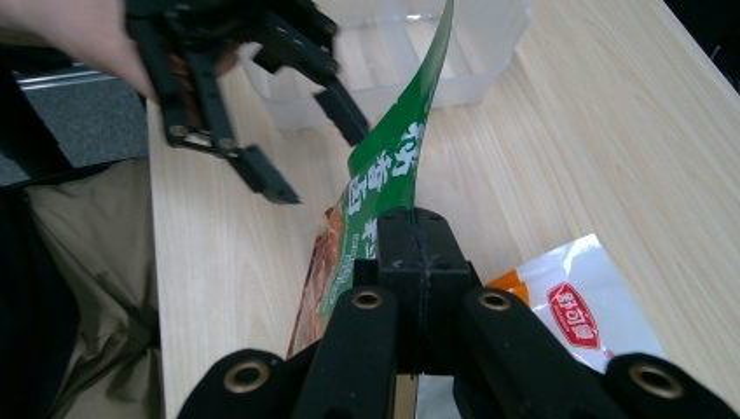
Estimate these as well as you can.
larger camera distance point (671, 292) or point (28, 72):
point (28, 72)
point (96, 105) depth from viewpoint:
108.6 centimetres
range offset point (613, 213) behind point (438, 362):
26.1 centimetres
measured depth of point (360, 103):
33.2 centimetres
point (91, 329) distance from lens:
35.8 centimetres
